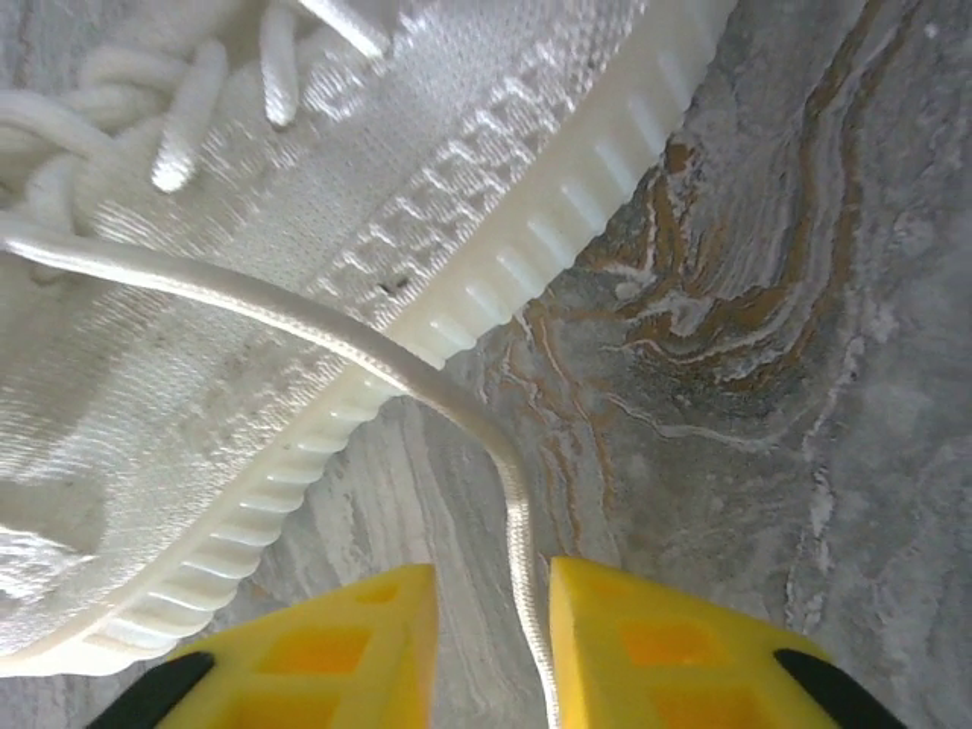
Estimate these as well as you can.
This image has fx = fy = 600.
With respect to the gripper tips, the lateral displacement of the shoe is 14 millimeters to the left.
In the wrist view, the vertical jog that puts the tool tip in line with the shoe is 61 millimeters up.
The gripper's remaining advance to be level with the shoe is 30 millimeters.
